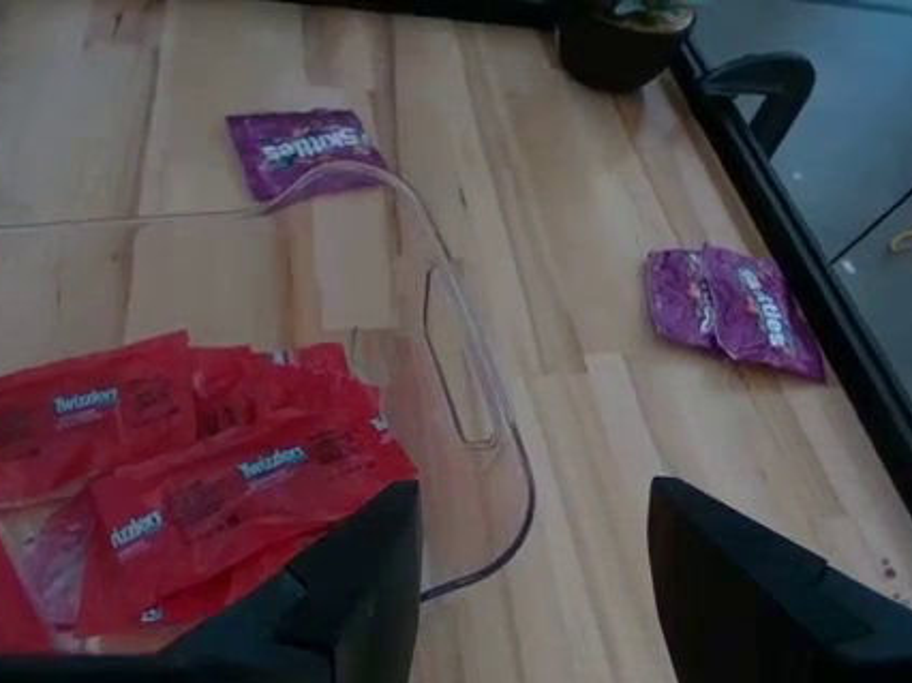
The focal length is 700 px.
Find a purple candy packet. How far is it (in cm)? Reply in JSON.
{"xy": [677, 290], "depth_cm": 40.6}
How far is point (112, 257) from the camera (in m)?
0.351
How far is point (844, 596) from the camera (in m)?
0.068
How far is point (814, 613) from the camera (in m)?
0.065
